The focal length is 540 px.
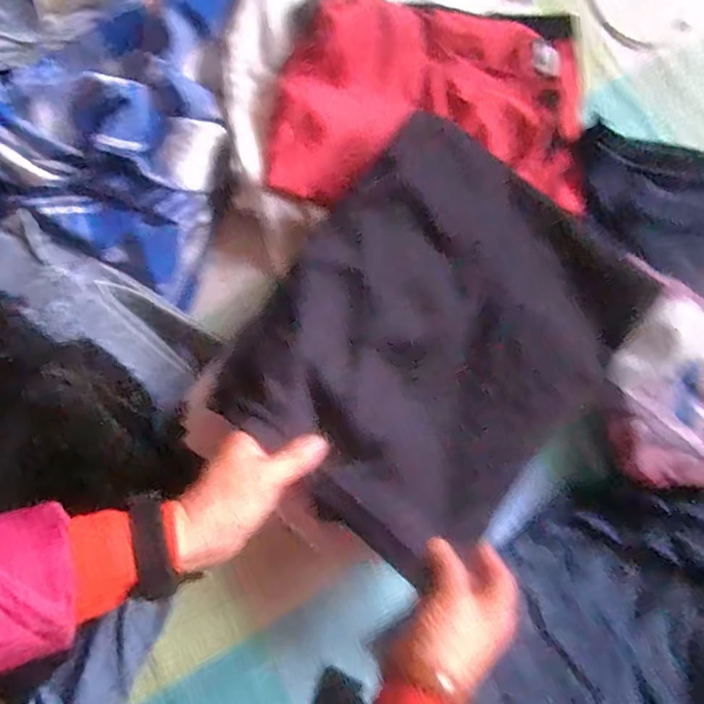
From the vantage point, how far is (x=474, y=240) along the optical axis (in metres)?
0.470

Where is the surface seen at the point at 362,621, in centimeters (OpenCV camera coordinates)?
(1.0, 24.5, 49.1)

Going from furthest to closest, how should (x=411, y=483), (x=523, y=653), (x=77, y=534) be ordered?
(x=523, y=653) > (x=411, y=483) > (x=77, y=534)

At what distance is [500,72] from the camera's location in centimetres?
57.2

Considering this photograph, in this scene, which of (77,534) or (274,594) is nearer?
(77,534)

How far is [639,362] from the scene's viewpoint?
495 millimetres

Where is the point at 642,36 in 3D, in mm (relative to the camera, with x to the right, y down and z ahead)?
(339, -367, 626)

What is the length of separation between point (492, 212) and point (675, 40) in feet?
1.253

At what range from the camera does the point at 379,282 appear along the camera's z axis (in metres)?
0.448

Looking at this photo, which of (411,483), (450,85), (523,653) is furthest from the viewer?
(450,85)

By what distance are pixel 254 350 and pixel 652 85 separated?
0.550 metres

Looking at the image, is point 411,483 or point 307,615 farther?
point 307,615

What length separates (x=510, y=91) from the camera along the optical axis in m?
0.572

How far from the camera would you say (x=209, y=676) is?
1.581ft

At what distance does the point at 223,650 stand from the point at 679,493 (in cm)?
43.8

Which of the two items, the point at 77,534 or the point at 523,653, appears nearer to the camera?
the point at 77,534

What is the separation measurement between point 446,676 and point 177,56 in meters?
0.565

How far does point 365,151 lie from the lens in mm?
501

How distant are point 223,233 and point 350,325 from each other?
0.196m

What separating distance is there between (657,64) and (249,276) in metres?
0.529

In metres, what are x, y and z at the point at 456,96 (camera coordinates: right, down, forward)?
(0.109, -0.267, 0.562)

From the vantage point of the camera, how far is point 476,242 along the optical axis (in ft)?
1.539

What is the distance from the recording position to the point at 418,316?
1.467 feet
